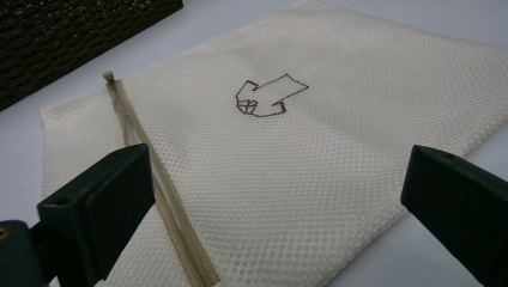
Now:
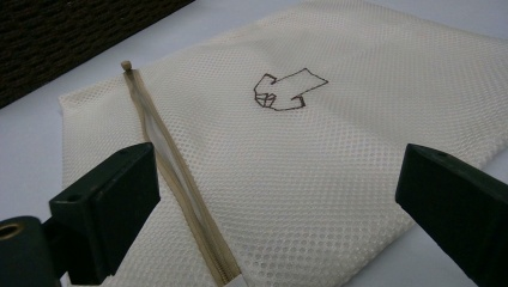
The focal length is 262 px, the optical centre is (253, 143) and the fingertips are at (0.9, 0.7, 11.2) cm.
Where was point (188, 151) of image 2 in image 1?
[169, 160]
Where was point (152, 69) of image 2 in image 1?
[135, 79]
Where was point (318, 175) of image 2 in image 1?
[298, 179]
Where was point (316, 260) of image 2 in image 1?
[295, 264]
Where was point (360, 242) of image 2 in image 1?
[337, 244]
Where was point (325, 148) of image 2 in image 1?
[305, 153]
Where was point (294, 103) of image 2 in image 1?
[275, 109]
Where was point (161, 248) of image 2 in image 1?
[140, 259]
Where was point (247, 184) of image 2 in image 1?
[228, 191]
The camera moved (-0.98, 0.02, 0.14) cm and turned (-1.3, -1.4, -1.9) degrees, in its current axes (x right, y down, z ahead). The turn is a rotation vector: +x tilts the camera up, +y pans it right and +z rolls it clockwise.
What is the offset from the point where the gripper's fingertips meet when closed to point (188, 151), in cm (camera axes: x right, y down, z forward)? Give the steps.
Same point in image 1: (169, 160)
Lens distortion: small
Corrected for the turn = (169, 160) rotated by (1.3, 1.4, 1.9) degrees = (176, 151)
Disparity in x = 176 - 188 = -12 px
Pixels from centre = 176 - 253 = -77 px
Depth = (focal length * move right - pixels from centre * move ahead) / disparity = (262 * (-0.98) - (-77) * 0.14) / (-12) = (-256.76 - (-10.78)) / (-12) = -245.98 / (-12) = 20.5 cm
Right of the camera = (x - centre x) * depth / focal length = (188 - 253) * 20.5 / 262 = -5.1 cm
Down from the camera = (y - centre y) * depth / focal length = (151 - 143) * 20.5 / 262 = 0.6 cm
From the fingertips = (right, down, depth) - fingertips = (-5.1, 0.6, 20.5) - (0.9, 0.7, 11.2) = (-6.0, -0.1, 9.3) cm
Between the fingers? no
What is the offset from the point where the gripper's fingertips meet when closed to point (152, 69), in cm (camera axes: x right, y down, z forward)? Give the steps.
Same point in image 1: (135, 79)
Lens distortion: small
Corrected for the turn = (135, 79) rotated by (1.3, 1.4, 1.9) degrees = (144, 70)
Disparity in x = 144 - 152 = -8 px, too small to triangulate
Estimated depth: about 28.9 cm
Right of the camera = (x - centre x) * depth / focal length = (152 - 253) * 28.9 / 262 = -11.1 cm
Down from the camera = (y - centre y) * depth / focal length = (69 - 143) * 28.9 / 262 = -8.2 cm
From the fingertips = (right, down, depth) - fingertips = (-11.1, -8.2, 28.9) - (0.9, 0.7, 11.2) = (-12.0, -8.9, 17.7) cm
Between the fingers? no
